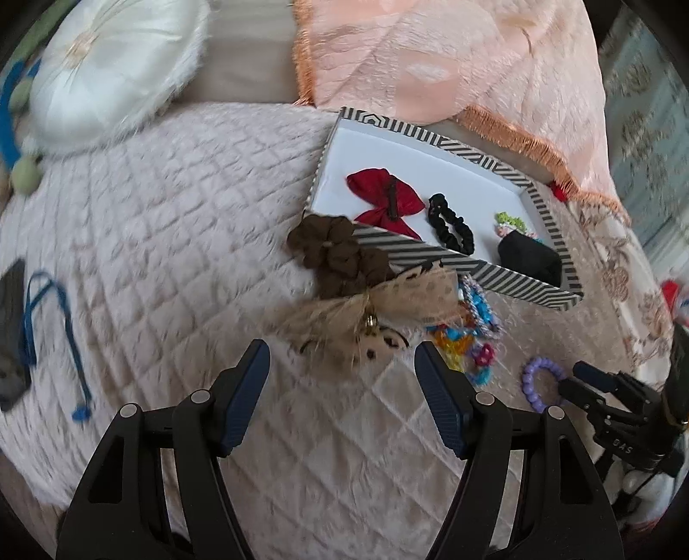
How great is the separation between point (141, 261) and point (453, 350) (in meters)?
0.26

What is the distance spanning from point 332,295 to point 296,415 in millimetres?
81

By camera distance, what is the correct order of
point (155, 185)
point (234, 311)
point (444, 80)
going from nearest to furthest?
point (234, 311) → point (155, 185) → point (444, 80)

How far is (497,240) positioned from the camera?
0.902 ft

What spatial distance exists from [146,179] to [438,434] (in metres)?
0.36

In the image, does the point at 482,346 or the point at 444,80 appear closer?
the point at 482,346

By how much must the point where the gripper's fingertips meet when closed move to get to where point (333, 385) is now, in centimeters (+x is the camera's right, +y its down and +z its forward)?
(-0.4, 2.9, 2.6)

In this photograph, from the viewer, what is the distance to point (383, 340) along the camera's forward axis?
16.6cm

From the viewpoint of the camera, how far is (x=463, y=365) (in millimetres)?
177

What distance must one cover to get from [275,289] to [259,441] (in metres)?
0.10

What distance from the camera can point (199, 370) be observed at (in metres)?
0.14

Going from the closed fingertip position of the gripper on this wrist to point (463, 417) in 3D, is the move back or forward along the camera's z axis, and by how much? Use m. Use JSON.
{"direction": "back", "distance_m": 0.064}

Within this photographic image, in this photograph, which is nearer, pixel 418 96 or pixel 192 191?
pixel 192 191

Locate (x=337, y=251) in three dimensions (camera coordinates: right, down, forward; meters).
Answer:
(-0.002, -0.020, 0.172)

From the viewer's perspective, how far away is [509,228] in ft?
0.92

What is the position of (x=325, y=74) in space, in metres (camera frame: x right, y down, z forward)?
(-0.025, -0.332, 0.329)

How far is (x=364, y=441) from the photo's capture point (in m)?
0.14

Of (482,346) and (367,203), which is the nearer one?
(482,346)

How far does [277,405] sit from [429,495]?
119 mm

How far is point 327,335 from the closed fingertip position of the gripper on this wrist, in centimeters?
2.5

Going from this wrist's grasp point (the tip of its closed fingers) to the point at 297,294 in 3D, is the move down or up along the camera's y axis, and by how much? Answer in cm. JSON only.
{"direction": "up", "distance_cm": 2.6}

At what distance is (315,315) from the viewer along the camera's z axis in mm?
154

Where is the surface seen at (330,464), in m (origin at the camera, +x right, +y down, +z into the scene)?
(-0.006, 0.107, 0.130)

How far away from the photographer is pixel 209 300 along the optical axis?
0.557ft

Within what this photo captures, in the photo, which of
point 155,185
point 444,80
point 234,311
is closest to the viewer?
point 234,311

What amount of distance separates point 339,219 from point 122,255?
0.616 ft

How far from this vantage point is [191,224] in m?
0.20
